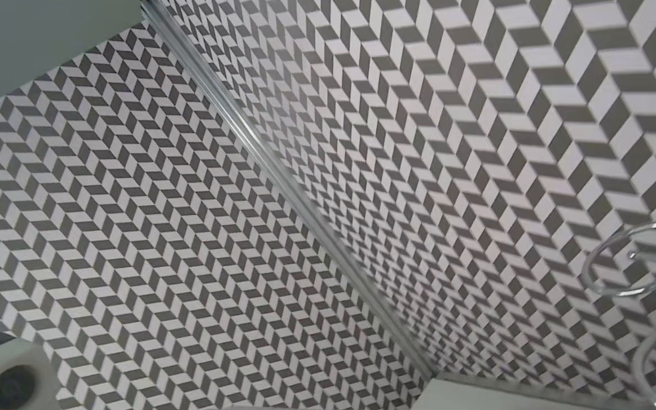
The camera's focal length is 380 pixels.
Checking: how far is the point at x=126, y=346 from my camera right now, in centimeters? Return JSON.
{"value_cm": 59.7}
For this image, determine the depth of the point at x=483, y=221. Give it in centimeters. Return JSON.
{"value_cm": 51.2}
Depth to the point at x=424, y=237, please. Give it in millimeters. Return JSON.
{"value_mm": 613}
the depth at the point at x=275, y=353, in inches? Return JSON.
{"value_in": 28.2}
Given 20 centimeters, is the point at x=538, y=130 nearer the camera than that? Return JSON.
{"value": false}
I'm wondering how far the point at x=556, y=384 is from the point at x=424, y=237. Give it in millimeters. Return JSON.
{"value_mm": 286}
